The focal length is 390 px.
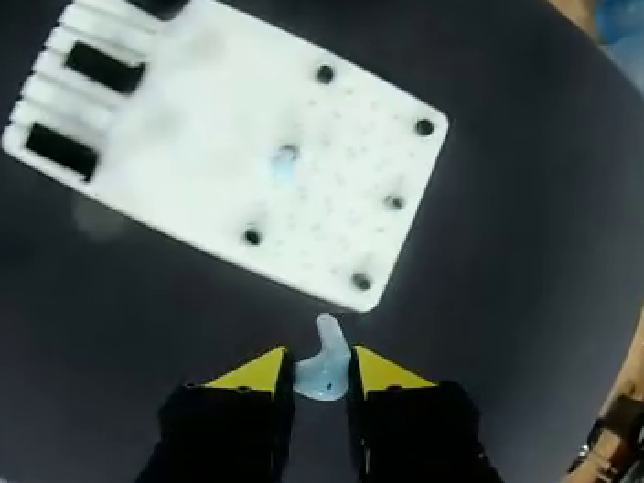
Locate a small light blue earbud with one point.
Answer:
[326, 374]

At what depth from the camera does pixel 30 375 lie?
230 millimetres

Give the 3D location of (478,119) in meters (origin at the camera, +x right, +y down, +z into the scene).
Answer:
(0.125, -0.097, 0.282)

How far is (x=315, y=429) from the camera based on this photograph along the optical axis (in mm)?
285

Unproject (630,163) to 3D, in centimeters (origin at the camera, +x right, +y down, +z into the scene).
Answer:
(35.6, -8.3, 33.6)

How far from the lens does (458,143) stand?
0.919 feet

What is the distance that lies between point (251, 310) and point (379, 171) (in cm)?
13.1

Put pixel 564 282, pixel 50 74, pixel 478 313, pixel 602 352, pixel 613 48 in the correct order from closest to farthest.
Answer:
1. pixel 50 74
2. pixel 478 313
3. pixel 564 282
4. pixel 602 352
5. pixel 613 48

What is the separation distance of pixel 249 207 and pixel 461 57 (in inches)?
8.06

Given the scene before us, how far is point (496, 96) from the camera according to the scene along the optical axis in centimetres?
28.4

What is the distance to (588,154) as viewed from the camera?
12.44 inches

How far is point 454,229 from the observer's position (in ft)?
0.945

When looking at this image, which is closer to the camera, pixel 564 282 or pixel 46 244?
pixel 46 244

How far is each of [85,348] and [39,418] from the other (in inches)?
3.71

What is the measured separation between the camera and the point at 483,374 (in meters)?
0.314

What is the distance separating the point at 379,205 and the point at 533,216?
0.151 metres

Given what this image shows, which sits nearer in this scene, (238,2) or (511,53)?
(238,2)

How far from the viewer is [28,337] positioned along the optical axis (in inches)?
8.92
